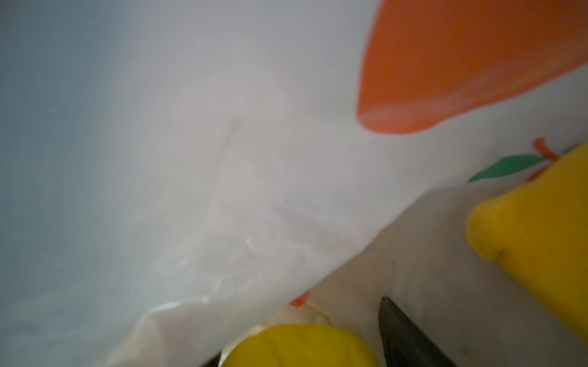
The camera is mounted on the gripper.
> What's the depth to the point at (x=446, y=314)? In cm, please. A rough figure will do.
8 centimeters
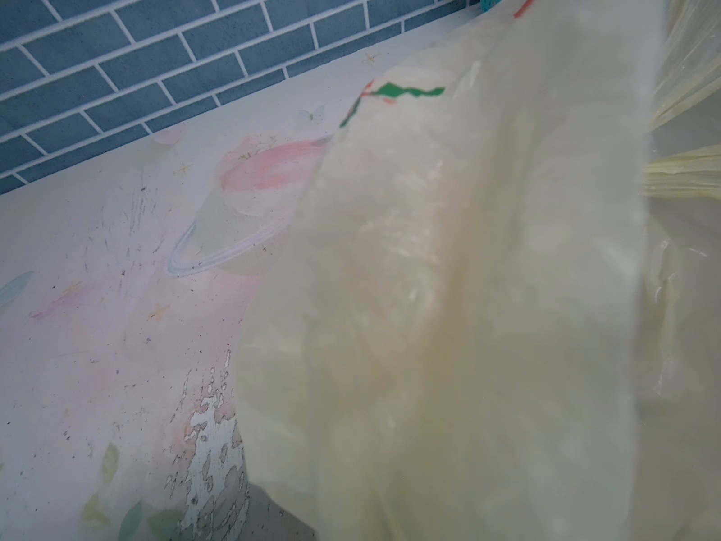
> What's the depth to the point at (x=96, y=283)? In cm, please. A rough figure will do.
37 centimeters
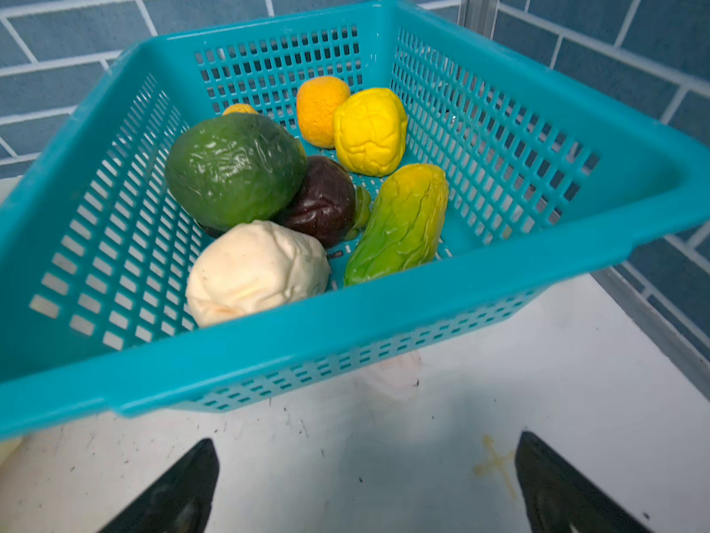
> What's the depth to the point at (x=87, y=61)? In cm, please. A rough figure will do.
34 centimeters
